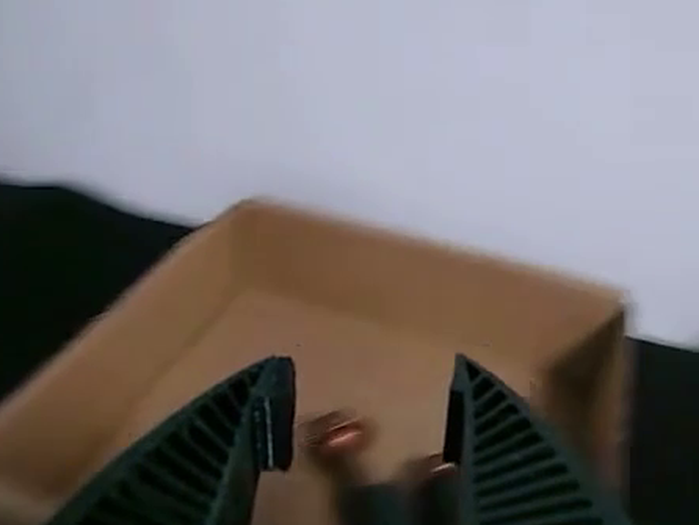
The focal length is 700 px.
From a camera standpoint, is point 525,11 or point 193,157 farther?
point 193,157

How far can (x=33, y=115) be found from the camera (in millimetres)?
343

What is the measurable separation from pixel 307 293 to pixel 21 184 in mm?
174

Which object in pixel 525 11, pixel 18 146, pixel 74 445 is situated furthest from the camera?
pixel 18 146

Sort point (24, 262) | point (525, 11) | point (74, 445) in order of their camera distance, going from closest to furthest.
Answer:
point (74, 445) → point (525, 11) → point (24, 262)

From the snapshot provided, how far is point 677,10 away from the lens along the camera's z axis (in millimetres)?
234

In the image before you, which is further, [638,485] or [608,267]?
[608,267]

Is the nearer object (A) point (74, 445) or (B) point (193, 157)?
(A) point (74, 445)

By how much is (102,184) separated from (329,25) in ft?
0.489

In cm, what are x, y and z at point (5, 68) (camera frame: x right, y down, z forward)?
(-16.1, -9.1, 33.4)

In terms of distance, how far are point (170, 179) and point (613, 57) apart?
202 millimetres

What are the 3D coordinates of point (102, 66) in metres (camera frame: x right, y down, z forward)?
(-0.110, -0.087, 0.316)

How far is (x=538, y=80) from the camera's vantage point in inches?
10.20

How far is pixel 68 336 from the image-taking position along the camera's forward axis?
26.7 cm

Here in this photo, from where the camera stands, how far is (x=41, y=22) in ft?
1.030

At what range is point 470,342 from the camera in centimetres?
27.4

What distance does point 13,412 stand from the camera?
17.8 centimetres

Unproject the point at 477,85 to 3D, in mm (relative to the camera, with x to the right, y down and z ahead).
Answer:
(48, -67, 267)

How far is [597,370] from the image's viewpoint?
0.839ft

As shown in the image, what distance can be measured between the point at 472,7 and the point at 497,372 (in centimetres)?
13.2

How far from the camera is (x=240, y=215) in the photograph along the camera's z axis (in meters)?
0.273

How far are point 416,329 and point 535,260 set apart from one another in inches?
2.49

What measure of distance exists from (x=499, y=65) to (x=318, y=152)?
0.278 ft
